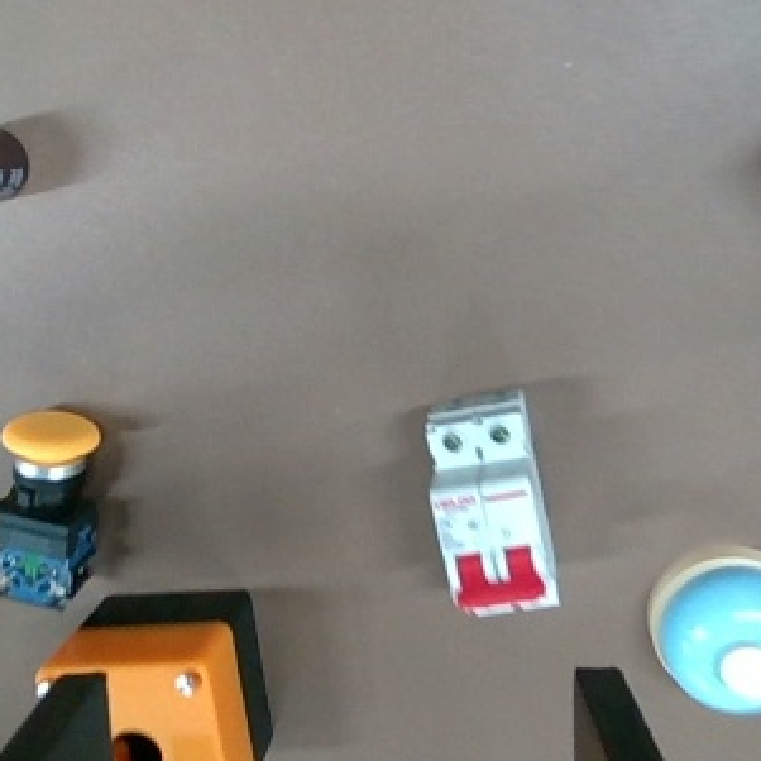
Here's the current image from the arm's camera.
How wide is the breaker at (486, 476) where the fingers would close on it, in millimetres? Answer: 38
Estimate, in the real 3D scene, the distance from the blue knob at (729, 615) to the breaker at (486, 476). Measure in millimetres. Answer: 113
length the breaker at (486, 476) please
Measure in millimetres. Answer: 81
